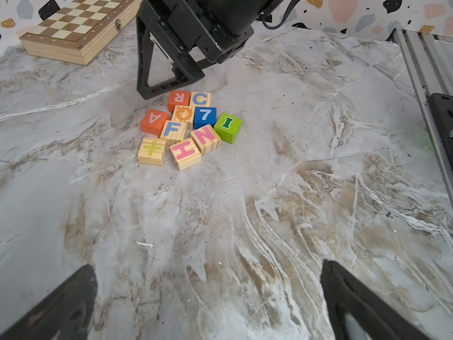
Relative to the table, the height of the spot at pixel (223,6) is 6 inches.
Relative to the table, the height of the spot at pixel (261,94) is 0 inches.
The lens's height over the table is 9 inches.
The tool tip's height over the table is 5 inches.
